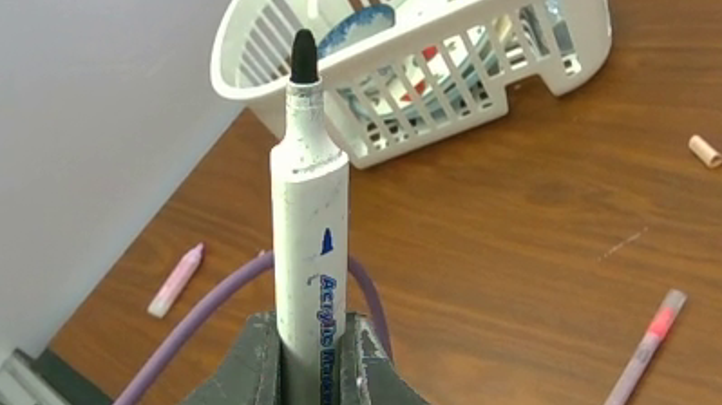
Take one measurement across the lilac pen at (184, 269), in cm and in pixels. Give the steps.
Physical span ≈ 9.9 cm
Edges: (153, 315), (202, 244)
Apparent span = √((202 - 153)² + (315 - 244)²) = 86 px
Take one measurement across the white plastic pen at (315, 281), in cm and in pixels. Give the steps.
Physical span ≈ 1.2 cm
Edges: (275, 281), (346, 281)
Apparent span = 346 - 275 = 71 px
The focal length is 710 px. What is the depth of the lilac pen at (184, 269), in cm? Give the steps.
Depth = focal length · physical span / apparent span = 710 · 9.9 / 86 = 81.7 cm
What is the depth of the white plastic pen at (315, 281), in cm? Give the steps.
Depth = focal length · physical span / apparent span = 710 · 1.2 / 71 = 12.0 cm
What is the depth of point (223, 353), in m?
0.716
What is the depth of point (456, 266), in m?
0.635
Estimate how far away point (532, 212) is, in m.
0.629
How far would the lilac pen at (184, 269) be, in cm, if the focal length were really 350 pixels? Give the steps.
Depth = focal length · physical span / apparent span = 350 · 9.9 / 86 = 40.3 cm
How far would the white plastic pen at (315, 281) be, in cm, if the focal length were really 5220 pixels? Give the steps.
Depth = focal length · physical span / apparent span = 5220 · 1.2 / 71 = 88.2 cm
